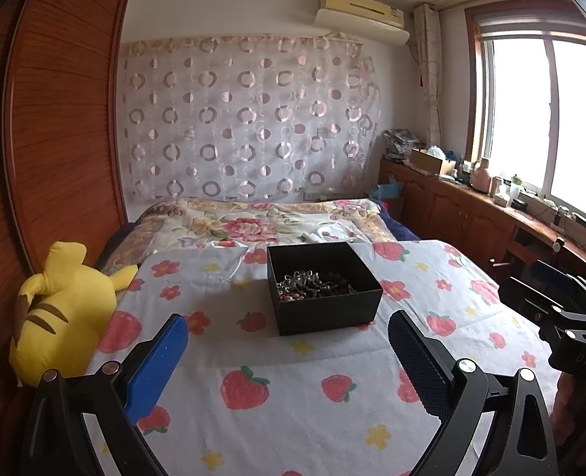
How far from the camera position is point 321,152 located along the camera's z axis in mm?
2115

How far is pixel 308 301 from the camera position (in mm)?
266

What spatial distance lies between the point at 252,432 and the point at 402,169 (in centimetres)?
215.4

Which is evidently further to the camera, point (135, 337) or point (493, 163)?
point (493, 163)

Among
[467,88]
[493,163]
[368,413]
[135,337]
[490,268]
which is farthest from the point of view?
[467,88]

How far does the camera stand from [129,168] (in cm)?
180.1

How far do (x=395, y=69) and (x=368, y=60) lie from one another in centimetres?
30.9

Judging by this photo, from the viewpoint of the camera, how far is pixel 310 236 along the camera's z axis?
3.671ft

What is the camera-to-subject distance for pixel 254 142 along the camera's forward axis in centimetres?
197.5

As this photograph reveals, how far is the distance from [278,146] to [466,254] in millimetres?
1677

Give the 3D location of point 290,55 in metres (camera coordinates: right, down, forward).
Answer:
(-0.010, -1.529, 1.684)

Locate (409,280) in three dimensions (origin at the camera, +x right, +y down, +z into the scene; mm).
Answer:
(204, 73, 397)

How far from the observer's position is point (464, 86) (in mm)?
1429

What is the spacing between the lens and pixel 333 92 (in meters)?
1.884

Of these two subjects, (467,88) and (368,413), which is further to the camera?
(467,88)

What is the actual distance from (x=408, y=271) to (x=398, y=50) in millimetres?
2476

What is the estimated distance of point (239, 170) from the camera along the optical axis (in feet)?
6.733

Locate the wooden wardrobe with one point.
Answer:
(61, 122)
